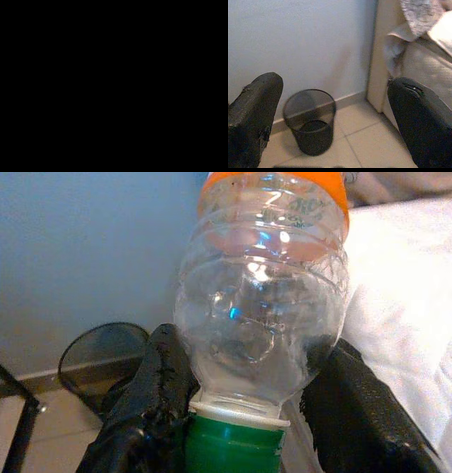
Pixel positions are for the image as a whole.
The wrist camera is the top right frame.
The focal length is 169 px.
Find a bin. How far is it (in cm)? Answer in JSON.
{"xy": [309, 120], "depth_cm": 95.2}
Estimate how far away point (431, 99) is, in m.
0.070
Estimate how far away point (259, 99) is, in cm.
6.9
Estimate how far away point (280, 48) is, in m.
0.701
